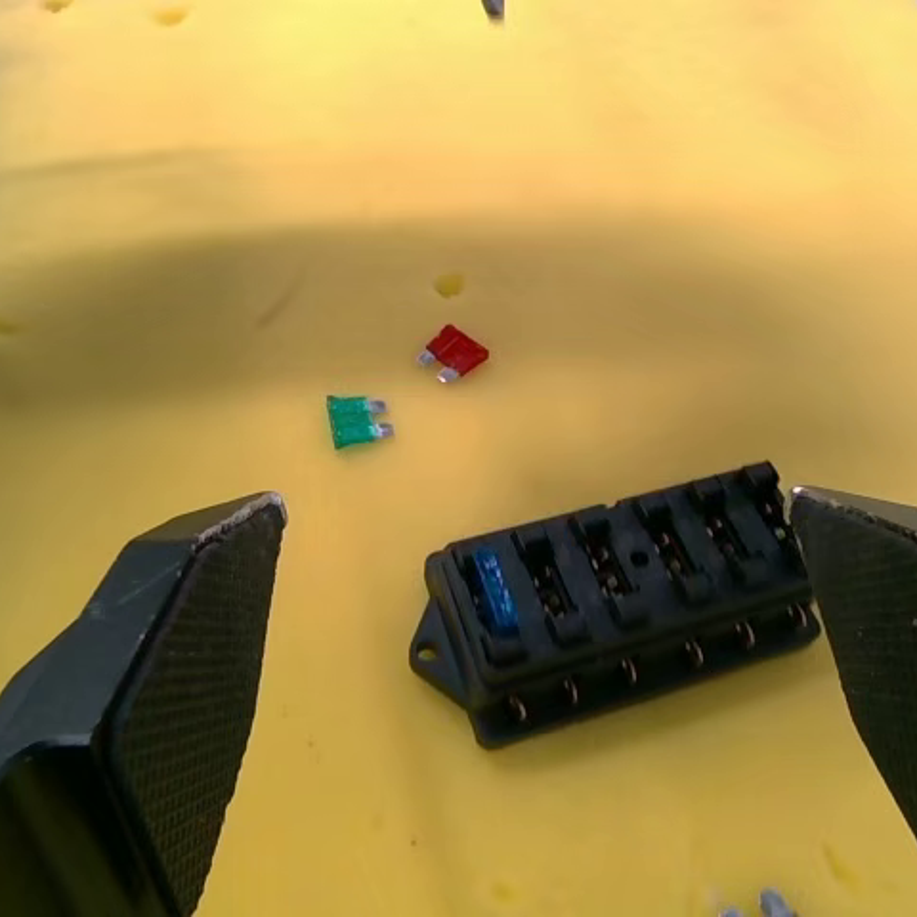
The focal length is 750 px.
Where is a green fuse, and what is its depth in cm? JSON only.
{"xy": [350, 415], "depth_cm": 24.1}
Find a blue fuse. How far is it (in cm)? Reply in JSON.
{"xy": [503, 619], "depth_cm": 17.5}
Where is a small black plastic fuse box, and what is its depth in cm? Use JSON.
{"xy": [562, 619], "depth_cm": 17.7}
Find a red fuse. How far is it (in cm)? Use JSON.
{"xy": [453, 348], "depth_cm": 26.0}
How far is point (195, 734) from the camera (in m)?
0.071
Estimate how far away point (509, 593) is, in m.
0.181
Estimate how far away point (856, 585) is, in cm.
8.8
